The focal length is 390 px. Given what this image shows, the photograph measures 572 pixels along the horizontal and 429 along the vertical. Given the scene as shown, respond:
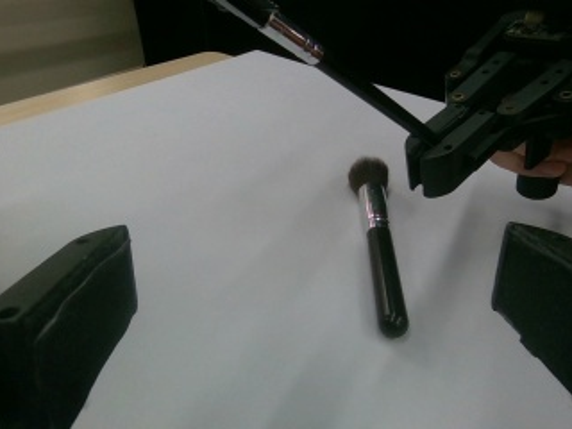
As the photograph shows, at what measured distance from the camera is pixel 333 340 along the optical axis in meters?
0.211

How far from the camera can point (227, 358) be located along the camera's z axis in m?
0.196

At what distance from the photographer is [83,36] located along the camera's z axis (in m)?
1.468

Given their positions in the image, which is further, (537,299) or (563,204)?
(563,204)

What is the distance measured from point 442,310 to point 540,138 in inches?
4.25

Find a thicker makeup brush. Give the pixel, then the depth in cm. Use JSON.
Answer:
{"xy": [378, 245], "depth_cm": 25.4}

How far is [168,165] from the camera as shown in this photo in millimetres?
335

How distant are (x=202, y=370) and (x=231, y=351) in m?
0.017

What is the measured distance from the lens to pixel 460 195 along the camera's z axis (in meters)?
0.334

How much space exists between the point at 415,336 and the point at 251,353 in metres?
0.092

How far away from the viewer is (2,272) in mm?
225

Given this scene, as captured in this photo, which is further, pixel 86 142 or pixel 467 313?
pixel 86 142

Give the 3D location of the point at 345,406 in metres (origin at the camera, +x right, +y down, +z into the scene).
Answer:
(0.028, 0.090, 0.182)

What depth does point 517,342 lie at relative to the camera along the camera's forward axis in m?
0.220

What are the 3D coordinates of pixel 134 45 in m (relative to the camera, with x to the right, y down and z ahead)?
(-0.663, -0.740, 1.675)

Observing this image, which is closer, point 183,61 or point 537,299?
point 537,299

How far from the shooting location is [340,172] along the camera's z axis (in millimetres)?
349

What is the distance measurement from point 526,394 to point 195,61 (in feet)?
1.975
